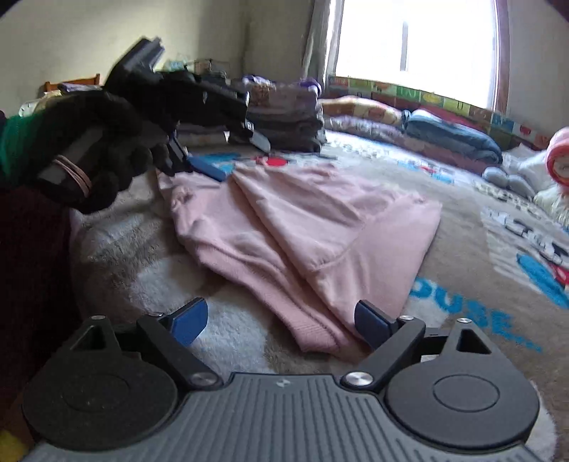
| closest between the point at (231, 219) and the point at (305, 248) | The point at (305, 248) |
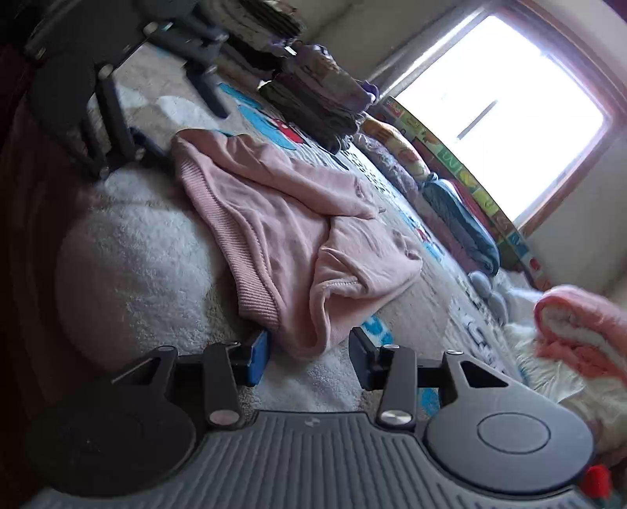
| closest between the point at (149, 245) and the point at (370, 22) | The point at (149, 245) |
